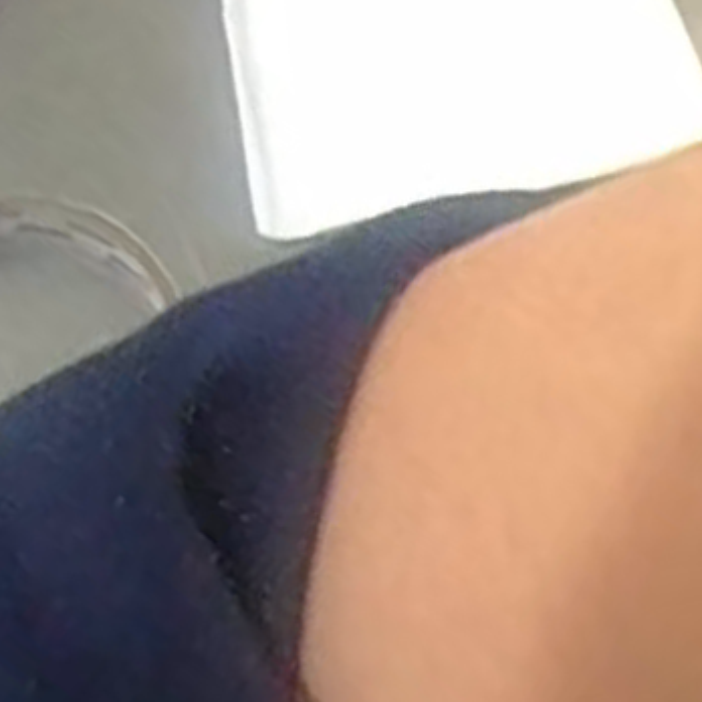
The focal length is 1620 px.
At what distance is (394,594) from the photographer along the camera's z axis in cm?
11.9

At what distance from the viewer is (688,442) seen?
99 mm

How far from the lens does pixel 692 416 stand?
0.326 ft

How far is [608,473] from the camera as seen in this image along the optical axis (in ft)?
0.341
